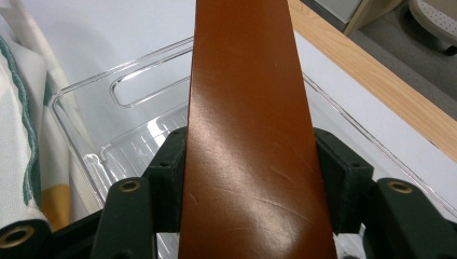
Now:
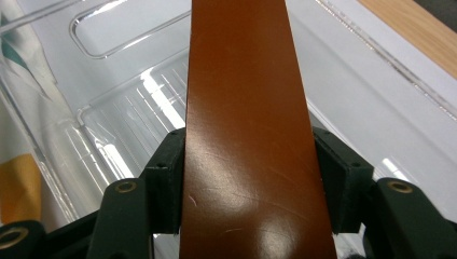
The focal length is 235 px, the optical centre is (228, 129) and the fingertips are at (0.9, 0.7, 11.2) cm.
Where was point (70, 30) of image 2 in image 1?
[110, 89]
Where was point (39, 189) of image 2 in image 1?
[68, 215]
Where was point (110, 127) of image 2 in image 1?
[127, 162]
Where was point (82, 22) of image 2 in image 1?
[120, 83]
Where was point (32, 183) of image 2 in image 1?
[64, 210]
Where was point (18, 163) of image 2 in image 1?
[55, 191]
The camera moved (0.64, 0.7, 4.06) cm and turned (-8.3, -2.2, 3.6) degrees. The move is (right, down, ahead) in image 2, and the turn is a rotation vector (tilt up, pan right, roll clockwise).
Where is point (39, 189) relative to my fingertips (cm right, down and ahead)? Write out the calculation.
Same point in image 1: (68, 215)
Lens distortion: small
With the camera's turn undone = (68, 215) rotated by (8.3, 2.2, -3.6) degrees = (92, 185)
Disparity in x = 92 - 39 = 53 px
Pixels from centre = 92 - 228 = -136 px
Depth = (focal length * move right - pixels from centre * move ahead) / disparity = (235 * 0.64 - (-136) * 4.06) / 53 = (150.4 - (-552.16)) / 53 = 702.56 / 53 = 13.3 cm
Right of the camera = (x - centre x) * depth / focal length = (39 - 228) * 13.3 / 235 = -10.7 cm
Down from the camera = (y - centre y) * depth / focal length = (189 - 129) * 13.3 / 235 = 3.4 cm
From the fingertips = (right, down, depth) - fingertips = (-10.7, 3.4, 13.3) - (0.9, 0.7, 11.2) = (-11.6, 2.7, 2.1) cm
Between the fingers? no
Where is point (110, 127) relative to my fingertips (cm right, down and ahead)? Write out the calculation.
Same point in image 1: (127, 162)
Lens distortion: small
With the camera's turn undone = (127, 162) rotated by (8.3, 2.2, -3.6) degrees = (140, 133)
Disparity in x = 140 - 110 = 30 px
Pixels from centre = 140 - 228 = -88 px
Depth = (focal length * move right - pixels from centre * move ahead) / disparity = (235 * 0.64 - (-88) * 4.06) / 30 = (150.4 - (-357.28)) / 30 = 507.68 / 30 = 16.9 cm
Right of the camera = (x - centre x) * depth / focal length = (110 - 228) * 16.9 / 235 = -8.5 cm
Down from the camera = (y - centre y) * depth / focal length = (127 - 129) * 16.9 / 235 = -0.1 cm
From the fingertips = (right, down, depth) - fingertips = (-8.5, -0.1, 16.9) - (0.9, 0.7, 11.2) = (-9.4, -0.8, 5.7) cm
Between the fingers? no
